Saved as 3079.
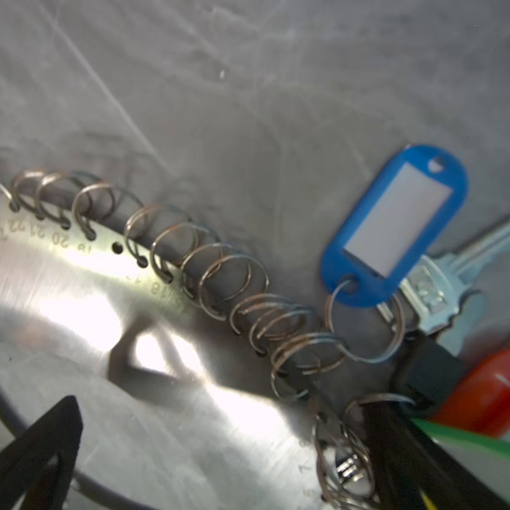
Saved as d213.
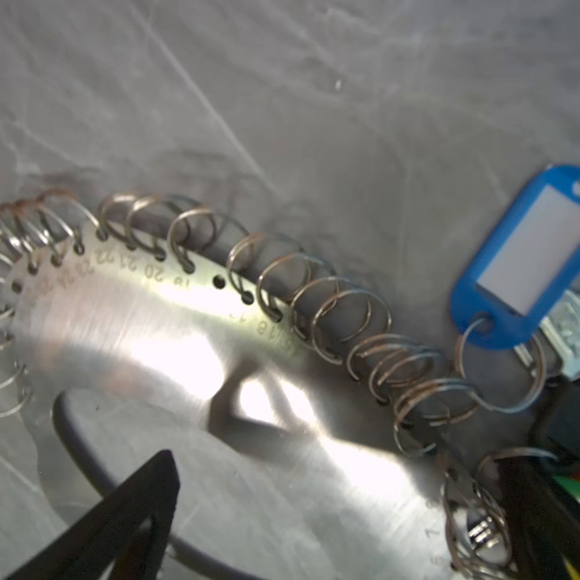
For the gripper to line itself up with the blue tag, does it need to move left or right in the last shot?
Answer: right
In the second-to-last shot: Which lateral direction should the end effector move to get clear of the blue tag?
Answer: left
